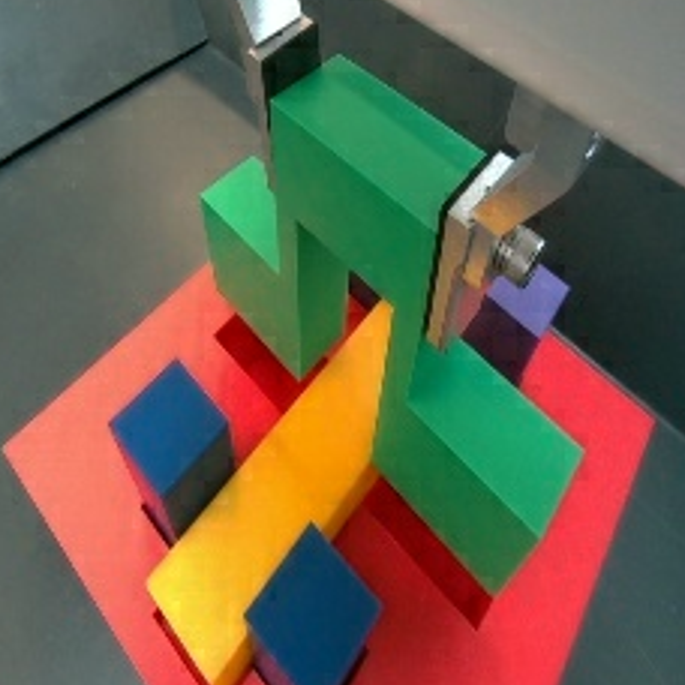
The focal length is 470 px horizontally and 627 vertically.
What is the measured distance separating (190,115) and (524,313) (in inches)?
12.99

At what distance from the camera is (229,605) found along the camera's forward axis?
0.539 feet

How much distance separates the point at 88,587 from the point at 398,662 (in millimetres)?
127

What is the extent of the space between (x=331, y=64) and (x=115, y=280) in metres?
0.241

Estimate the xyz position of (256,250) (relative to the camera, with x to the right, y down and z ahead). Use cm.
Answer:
(-3.3, -2.7, 18.1)

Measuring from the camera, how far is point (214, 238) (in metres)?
0.203

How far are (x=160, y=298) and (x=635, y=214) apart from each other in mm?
308

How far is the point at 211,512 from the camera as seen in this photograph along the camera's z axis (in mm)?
178

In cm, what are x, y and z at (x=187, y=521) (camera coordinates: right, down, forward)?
(-5.9, 5.1, 17.7)

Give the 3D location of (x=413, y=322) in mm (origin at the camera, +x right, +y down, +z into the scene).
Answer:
(20, -4, 131)

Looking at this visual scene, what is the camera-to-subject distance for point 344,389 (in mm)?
208

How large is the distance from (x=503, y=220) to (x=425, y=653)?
145 millimetres

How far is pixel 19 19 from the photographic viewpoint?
369mm

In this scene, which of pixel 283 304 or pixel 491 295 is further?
pixel 491 295

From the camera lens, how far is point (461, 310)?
0.414 feet

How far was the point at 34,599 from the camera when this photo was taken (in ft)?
0.766

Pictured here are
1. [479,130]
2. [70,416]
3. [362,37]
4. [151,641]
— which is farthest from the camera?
[362,37]

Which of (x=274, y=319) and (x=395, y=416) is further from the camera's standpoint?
(x=274, y=319)

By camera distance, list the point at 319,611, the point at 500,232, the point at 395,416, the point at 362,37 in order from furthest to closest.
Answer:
the point at 362,37, the point at 395,416, the point at 319,611, the point at 500,232

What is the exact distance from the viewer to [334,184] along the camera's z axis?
128 mm

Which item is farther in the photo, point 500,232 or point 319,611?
point 319,611

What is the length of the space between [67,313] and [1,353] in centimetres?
4.1

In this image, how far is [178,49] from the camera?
1.457ft
